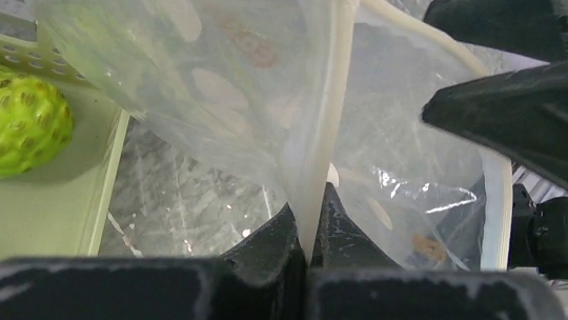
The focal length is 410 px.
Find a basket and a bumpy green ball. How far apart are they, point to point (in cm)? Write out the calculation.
Basket: at (55, 204), depth ≈ 30.5 cm
Bumpy green ball: at (36, 115), depth ≈ 25.2 cm
Offset across the image ≈ 6.8 cm
Depth offset = 30.5 - 25.2 = 5.3 cm
Straight-line distance = sqrt(offset across the image^2 + depth offset^2) = sqrt(6.8^2 + 5.3^2) = 8.6 cm
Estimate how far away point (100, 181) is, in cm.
31.9
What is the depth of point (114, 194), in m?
0.33
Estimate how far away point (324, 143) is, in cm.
8.9
